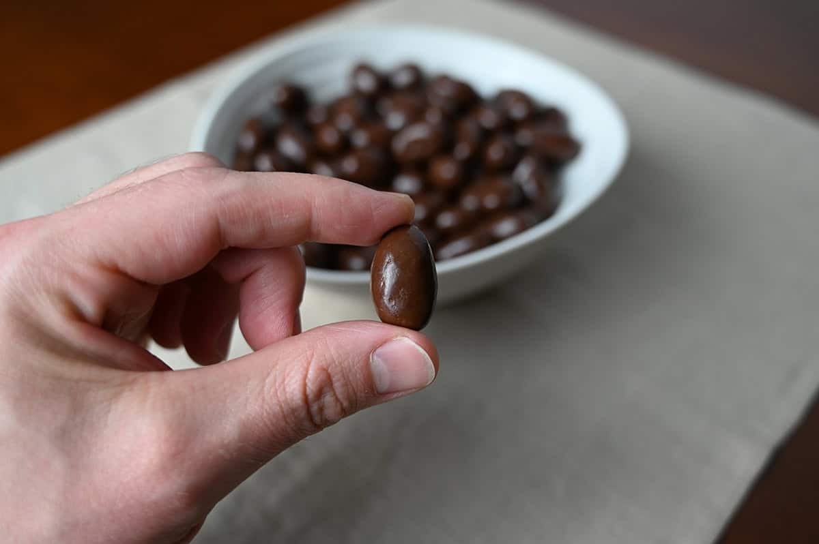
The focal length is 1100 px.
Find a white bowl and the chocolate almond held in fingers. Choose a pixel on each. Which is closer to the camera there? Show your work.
White bowl: pixel (453, 61), depth: about 43.3 cm
Chocolate almond held in fingers: pixel (404, 278), depth: about 26.9 cm
Comparison: 26.9 < 43.3
Answer: chocolate almond held in fingers
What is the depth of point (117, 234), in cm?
26.2
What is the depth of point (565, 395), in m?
0.340
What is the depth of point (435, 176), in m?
0.380
